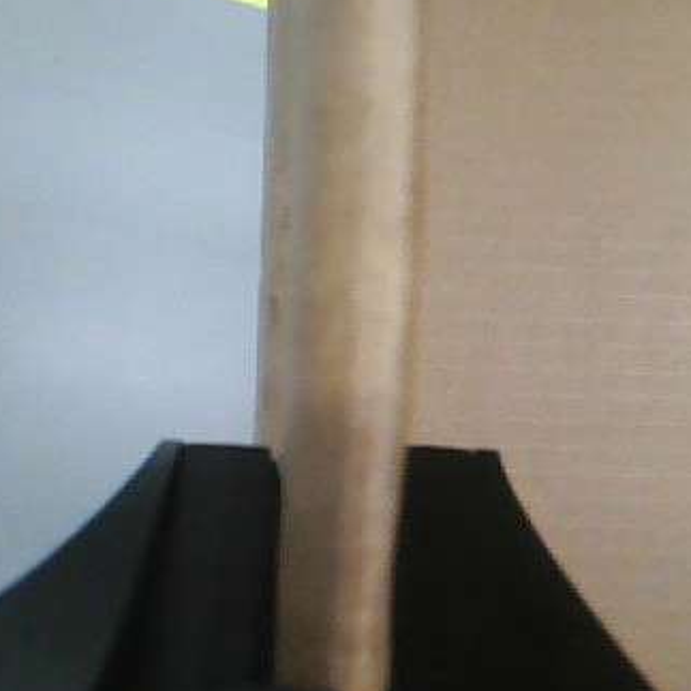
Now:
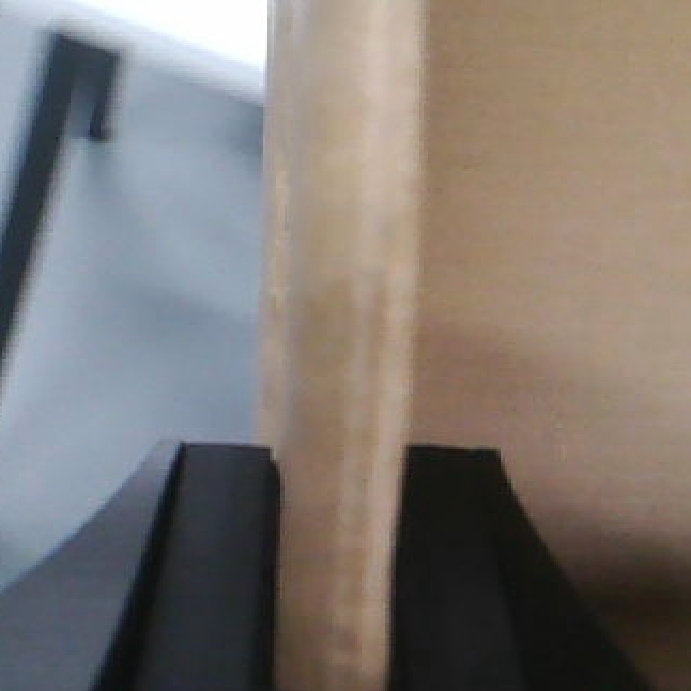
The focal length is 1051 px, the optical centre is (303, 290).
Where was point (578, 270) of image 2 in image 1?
[570, 269]
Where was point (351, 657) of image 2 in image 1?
moved
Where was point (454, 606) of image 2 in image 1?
on the gripper
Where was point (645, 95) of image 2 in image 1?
[635, 96]
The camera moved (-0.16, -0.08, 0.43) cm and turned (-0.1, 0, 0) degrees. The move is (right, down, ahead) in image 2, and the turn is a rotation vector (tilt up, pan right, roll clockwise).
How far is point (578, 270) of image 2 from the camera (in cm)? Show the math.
Same point in image 1: (570, 269)
Lens distortion: small
Without the rotation = (570, 269) rotated by (0.1, 0, 0) degrees = (570, 267)
Disparity in x = 570 - 578 = -8 px, too small to triangulate
Depth by eye ≈ 31.1 cm
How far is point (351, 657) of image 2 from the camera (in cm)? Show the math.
Same point in image 1: it moved, so can't triangulate
Depth by eye ≈ 8.4 cm
